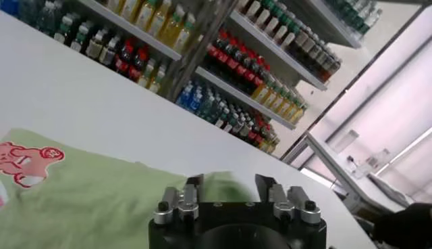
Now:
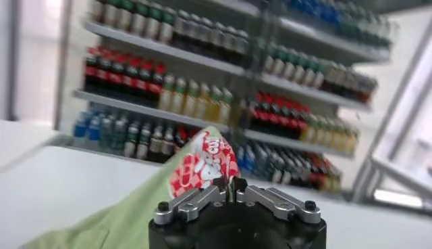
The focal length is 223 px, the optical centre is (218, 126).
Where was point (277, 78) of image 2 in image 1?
[248, 22]
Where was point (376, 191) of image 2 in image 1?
[303, 168]
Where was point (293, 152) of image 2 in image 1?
[241, 107]
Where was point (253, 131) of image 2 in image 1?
[206, 70]
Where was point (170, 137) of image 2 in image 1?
[112, 46]
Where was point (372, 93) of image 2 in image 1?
[332, 74]
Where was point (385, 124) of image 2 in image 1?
[330, 107]
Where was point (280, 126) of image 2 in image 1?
[236, 74]
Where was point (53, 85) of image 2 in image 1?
out of view
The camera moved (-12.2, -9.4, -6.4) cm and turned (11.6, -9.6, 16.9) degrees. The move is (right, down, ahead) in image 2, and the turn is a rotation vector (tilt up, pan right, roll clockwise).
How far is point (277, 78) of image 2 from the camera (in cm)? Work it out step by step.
Same point in image 1: (248, 22)
Lens distortion: small
Without the rotation = (248, 22) rotated by (-11.6, 9.6, -16.9) degrees = (259, 61)
Parallax in x = 259 - 277 = -18 px
Pixels from centre = 259 - 218 = 41 px
Depth = (focal length * move right - pixels from centre * move ahead) / parallax = (223 * (-12.2) - 41 * (-6.4)) / (-18) = (-2720.6 - (-262.4)) / (-18) = -2458.2 / (-18) = 136.6 cm
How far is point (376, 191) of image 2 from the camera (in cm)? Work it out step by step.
Same point in image 1: (303, 168)
Lens distortion: small
Without the rotation = (303, 168) rotated by (-11.6, 9.6, -16.9) degrees = (372, 186)
Parallax in y = 186 - 191 = -5 px, too small to triangulate
Depth by eye ≈ 245.0 cm
